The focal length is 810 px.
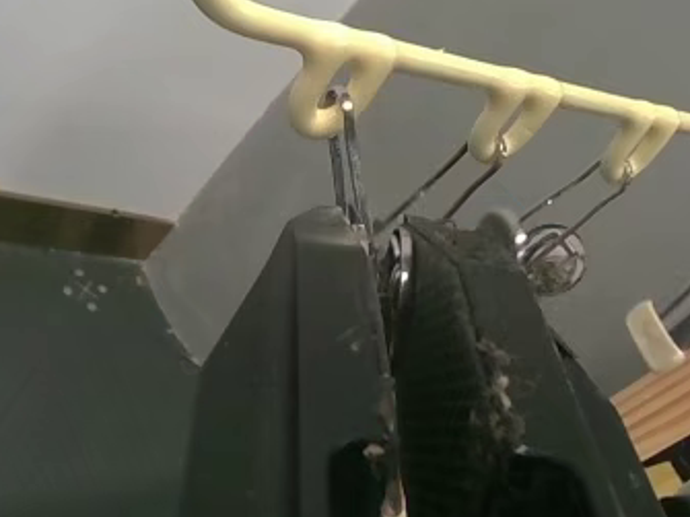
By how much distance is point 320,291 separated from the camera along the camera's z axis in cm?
7.6

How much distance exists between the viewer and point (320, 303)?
0.074m

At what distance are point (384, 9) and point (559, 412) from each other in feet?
3.151

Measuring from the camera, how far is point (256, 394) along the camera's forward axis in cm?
6.7

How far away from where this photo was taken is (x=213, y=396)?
2.86 inches

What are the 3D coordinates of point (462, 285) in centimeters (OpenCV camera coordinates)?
(1.1, 0.3, 8.0)

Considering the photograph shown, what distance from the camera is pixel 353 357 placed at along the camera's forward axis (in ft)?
0.228

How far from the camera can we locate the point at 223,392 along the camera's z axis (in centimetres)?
7.2

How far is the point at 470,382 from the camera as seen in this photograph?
2.84 inches

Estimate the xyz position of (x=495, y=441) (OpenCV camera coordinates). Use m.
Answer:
(0.012, 0.015, 0.067)

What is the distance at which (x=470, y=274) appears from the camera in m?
0.082

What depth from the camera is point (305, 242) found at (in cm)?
8.2

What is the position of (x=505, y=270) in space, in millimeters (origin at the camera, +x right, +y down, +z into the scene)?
(16, 1, 84)
